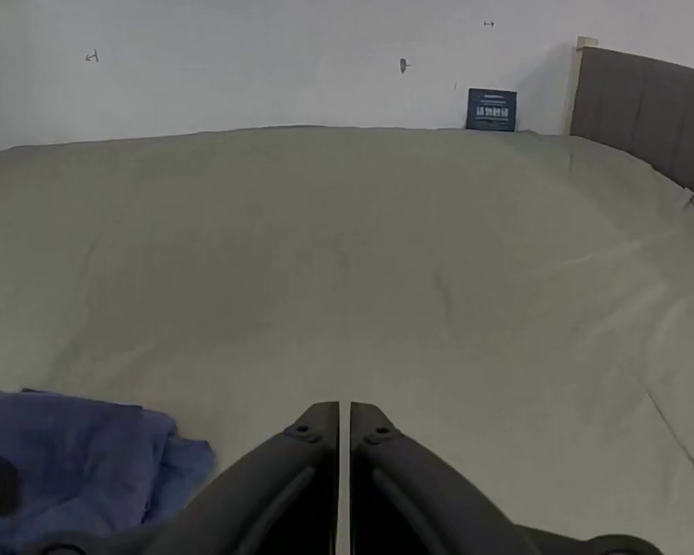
Can you tell how far the surface at (421, 126) is from the camera, in inches? Number only. Answer: 45.8
camera to the surface at (321, 65) distance pls
(in inches) Number only. Answer: 40.5
Nearer to camera: the surface at (391, 138), or the surface at (5, 301)? Answer: surface at (5, 301)
I want to know how far the surface at (321, 65) is from the surface at (5, 301). (in inches) Number only. Answer: 39.2
i need the depth for the surface at (517, 39)
(in inches) Number only. Answer: 39.8
So how far away from us is the surface at (643, 33) in this picture, in inches? Number only. Answer: 38.4
Where along the depth axis is the surface at (67, 213), counting from the camera, in inches? Number only. Answer: 22.5
